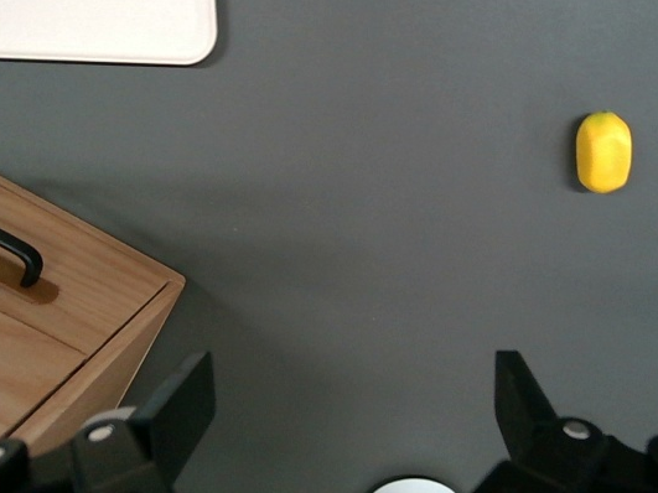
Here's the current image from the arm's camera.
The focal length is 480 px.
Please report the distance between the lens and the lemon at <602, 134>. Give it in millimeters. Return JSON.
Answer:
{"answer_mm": 454}
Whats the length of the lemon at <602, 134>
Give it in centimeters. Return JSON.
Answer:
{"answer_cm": 7.9}
